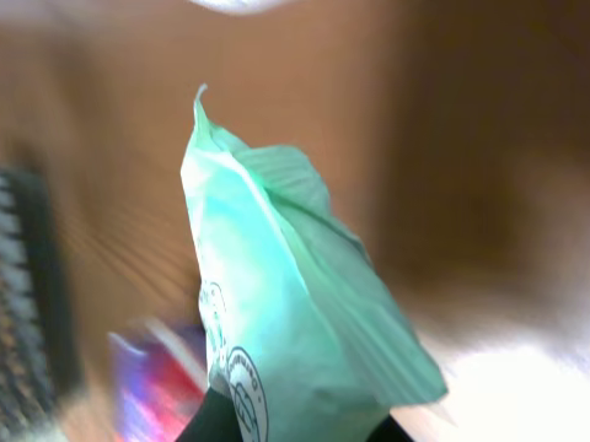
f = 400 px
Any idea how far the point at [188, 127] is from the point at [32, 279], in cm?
I get 38.2 centimeters.
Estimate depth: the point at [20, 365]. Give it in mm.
The depth is 466 millimeters.
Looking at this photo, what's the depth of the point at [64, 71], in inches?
I'd estimate 12.2 inches.
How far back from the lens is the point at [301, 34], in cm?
14.5 centimeters, roughly.
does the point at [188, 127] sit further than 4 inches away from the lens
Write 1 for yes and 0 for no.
1
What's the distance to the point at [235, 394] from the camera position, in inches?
About 2.6 inches from the camera.
